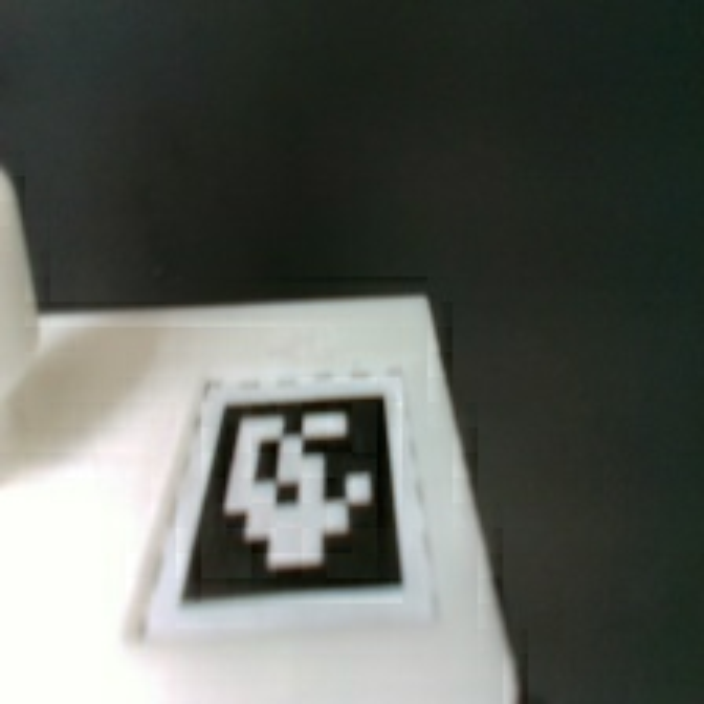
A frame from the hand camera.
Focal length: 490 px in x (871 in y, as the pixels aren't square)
Looking through the camera, point [105, 218] is about 13 centimeters away.
Judging by eye, point [652, 482] is 15 centimeters from the camera.
Point [209, 196] appears at a camera distance of 13 centimeters.
